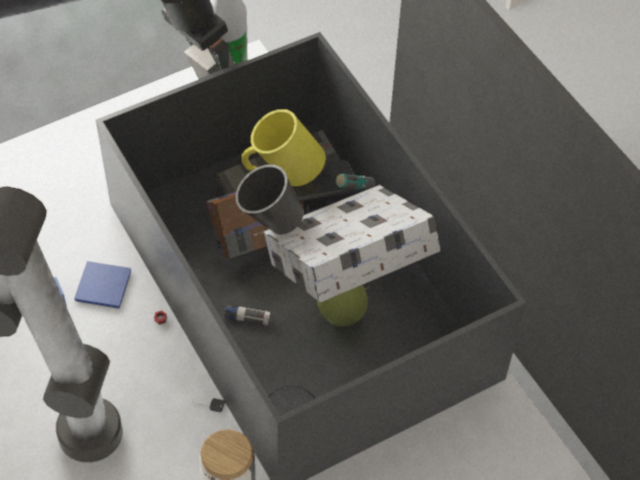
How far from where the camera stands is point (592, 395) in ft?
8.60

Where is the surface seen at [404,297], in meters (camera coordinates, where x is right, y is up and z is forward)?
(0.136, -0.093, 2.174)

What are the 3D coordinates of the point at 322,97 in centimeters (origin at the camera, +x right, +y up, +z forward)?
(0.4, 24.3, 230.1)

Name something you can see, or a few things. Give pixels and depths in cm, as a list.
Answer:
- jar (227, 457): 184.3 cm
- cup (270, 199): 206.5 cm

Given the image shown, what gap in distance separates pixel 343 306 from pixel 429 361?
0.750 ft

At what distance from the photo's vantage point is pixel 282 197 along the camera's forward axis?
6.489 ft

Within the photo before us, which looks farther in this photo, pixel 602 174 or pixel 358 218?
pixel 602 174

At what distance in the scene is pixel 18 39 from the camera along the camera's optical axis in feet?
8.02

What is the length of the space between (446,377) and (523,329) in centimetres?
84.4

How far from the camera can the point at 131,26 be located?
2571 millimetres

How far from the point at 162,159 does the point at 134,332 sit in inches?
11.89

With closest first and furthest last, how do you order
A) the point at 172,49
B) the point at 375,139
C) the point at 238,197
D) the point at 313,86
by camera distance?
the point at 238,197
the point at 375,139
the point at 313,86
the point at 172,49

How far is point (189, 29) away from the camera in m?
2.13

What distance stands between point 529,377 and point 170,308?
0.98m

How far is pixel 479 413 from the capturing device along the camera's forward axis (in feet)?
6.75

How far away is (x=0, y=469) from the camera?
1988mm

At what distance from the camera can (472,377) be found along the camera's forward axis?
6.623 ft

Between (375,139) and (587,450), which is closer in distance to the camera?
(375,139)
